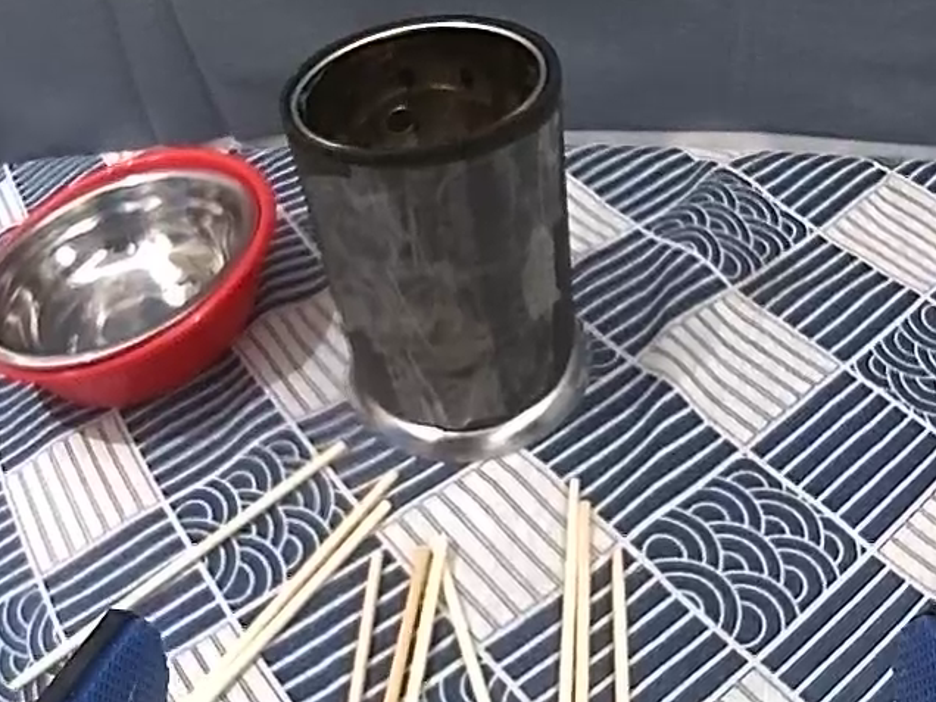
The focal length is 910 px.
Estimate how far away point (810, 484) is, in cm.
38.1
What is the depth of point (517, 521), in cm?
38.4
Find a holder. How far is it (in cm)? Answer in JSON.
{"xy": [440, 255], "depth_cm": 32.8}
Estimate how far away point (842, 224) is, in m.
0.50
